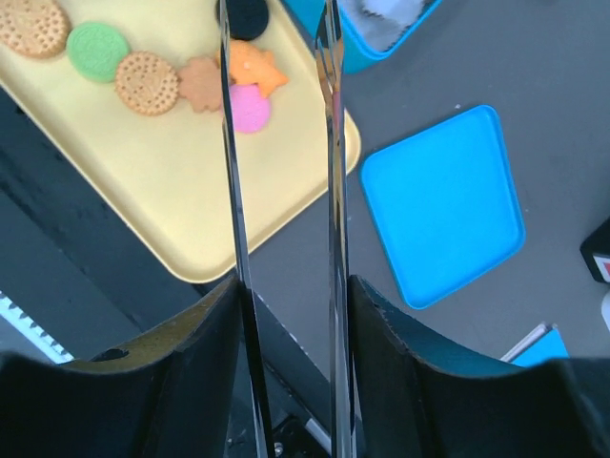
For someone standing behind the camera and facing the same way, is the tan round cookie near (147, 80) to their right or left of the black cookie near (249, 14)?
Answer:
left
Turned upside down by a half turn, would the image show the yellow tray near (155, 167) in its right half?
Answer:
yes
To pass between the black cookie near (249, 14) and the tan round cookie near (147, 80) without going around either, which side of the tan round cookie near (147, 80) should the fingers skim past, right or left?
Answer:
right
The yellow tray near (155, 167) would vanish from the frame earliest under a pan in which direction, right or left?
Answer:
right
